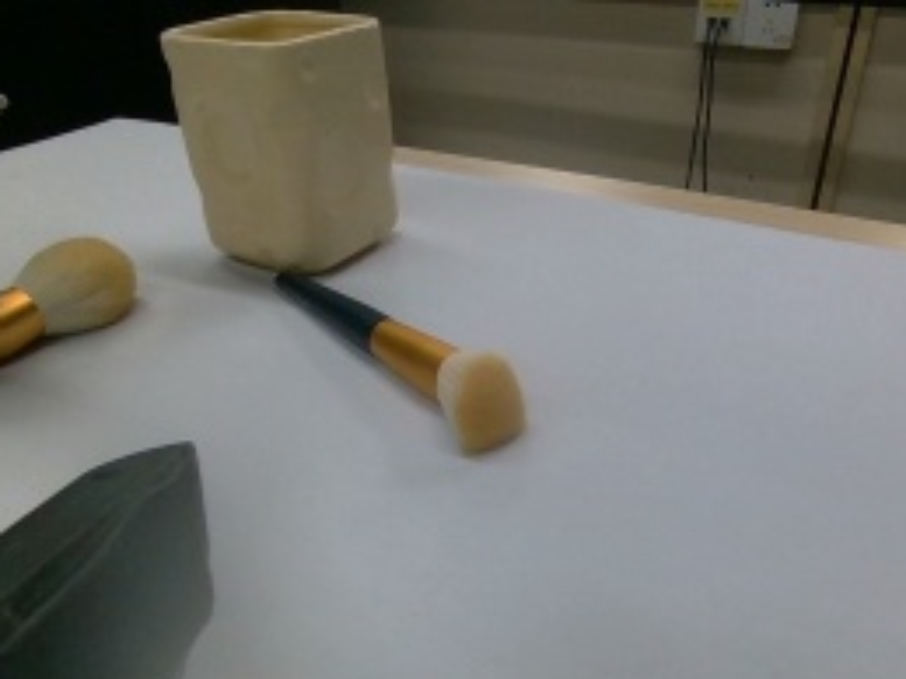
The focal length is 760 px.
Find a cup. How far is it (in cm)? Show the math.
Location: (281, 134)
Edges: (188, 152), (389, 130)
Size in pixels = √((389 − 188)² + (152 − 130)²) = 202 px
Real size ≈ 9.6 cm
Depth = focal length × real size ÷ size in pixels = 760 × 9.6 ÷ 202 = 36.1 cm
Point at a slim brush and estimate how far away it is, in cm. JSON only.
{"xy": [414, 365], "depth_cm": 28.6}
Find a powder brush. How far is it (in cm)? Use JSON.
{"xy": [29, 306], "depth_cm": 31.7}
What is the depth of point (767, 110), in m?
1.385
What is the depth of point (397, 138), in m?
1.769
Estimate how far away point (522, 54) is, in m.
1.535
